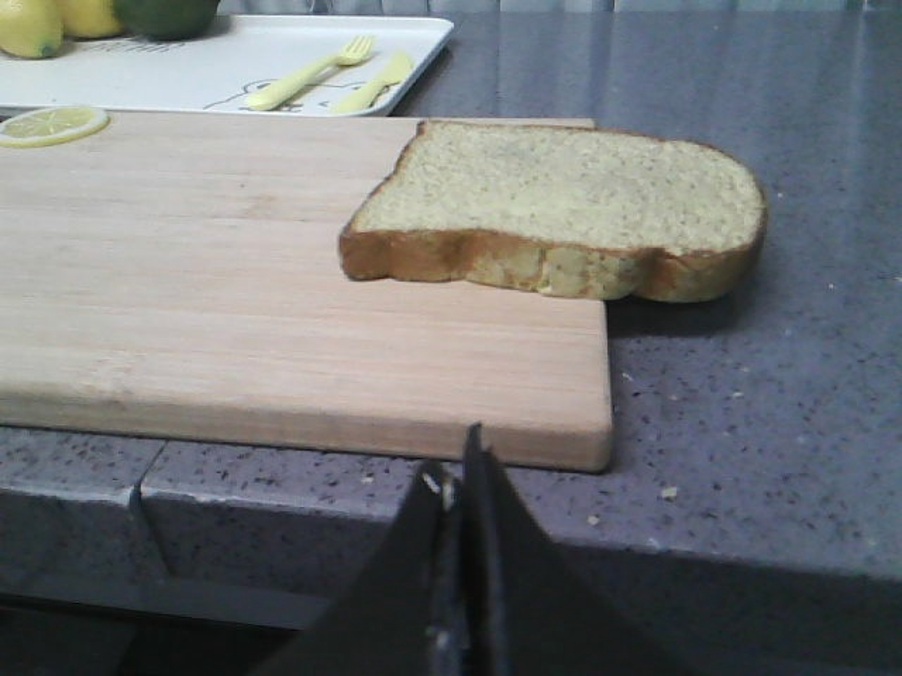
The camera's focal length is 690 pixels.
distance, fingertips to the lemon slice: 37 cm
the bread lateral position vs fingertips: 4 cm right
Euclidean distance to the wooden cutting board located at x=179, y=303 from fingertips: 16 cm
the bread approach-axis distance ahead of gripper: 15 cm
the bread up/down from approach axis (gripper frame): 2 cm up
